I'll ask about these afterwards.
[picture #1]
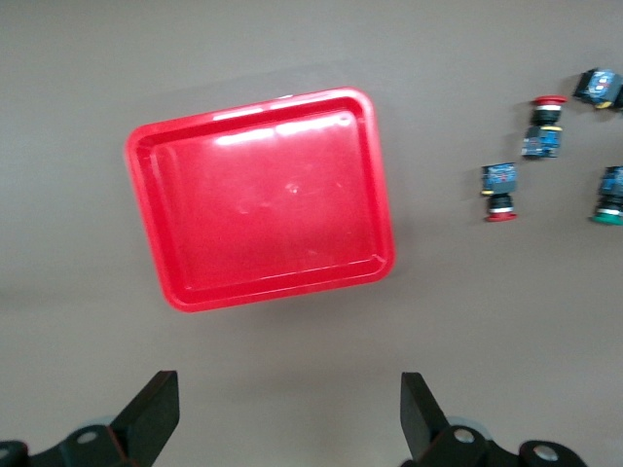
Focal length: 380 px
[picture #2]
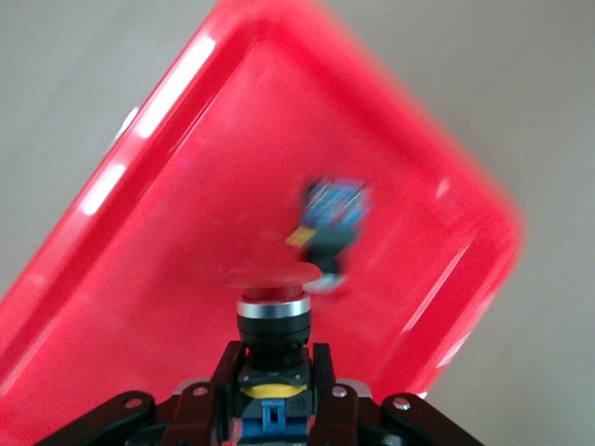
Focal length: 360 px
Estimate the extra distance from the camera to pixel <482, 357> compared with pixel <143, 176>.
Pixel <482, 357> is 12.0cm farther back.
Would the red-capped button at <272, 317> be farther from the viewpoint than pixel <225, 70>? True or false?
False
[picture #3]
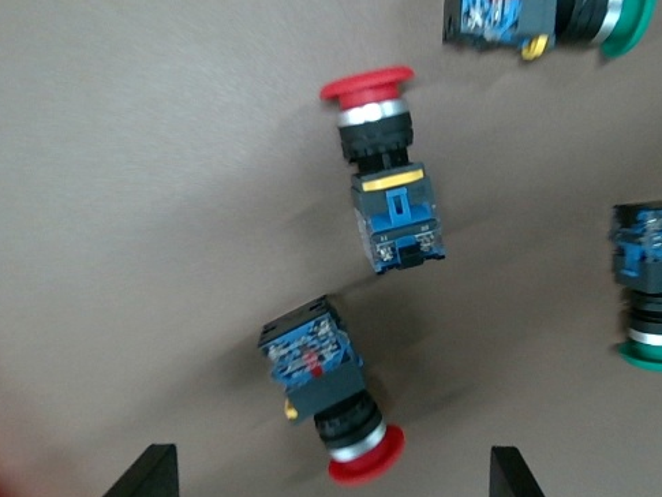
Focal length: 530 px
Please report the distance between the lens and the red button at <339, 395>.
Roughly 22.4cm.
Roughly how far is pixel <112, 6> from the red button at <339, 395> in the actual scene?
That's roughly 18.2cm.
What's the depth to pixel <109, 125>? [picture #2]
It's about 20.0cm away.
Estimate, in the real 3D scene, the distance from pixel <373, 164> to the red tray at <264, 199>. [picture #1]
About 15.9cm.
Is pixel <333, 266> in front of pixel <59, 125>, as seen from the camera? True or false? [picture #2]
False
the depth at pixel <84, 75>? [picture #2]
Approximately 19.2cm.
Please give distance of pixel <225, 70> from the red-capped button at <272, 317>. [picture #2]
Best guess: 14.6cm.
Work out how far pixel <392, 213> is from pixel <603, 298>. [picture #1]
They're about 35.0cm apart.
